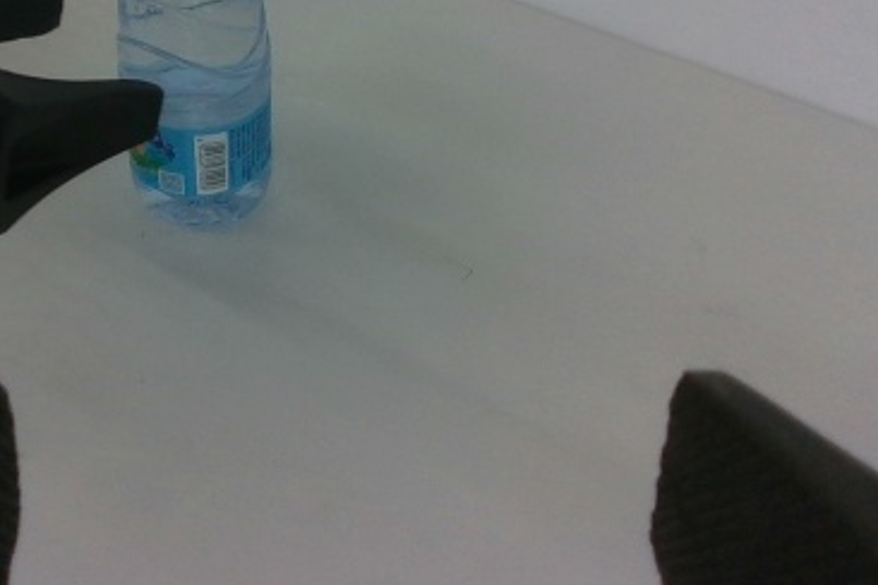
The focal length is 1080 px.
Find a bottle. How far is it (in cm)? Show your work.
Pixel: (193, 5)
Edge pixels: (118, 37), (267, 37)
Apparent size = 267 - 118 = 149 px
Real size ≈ 5.8 cm
Distance = focal length * real size / apparent size = 1080 * 5.8 / 149 = 42.0 cm
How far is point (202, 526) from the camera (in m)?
0.386
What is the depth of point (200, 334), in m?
0.454
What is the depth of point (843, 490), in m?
0.088
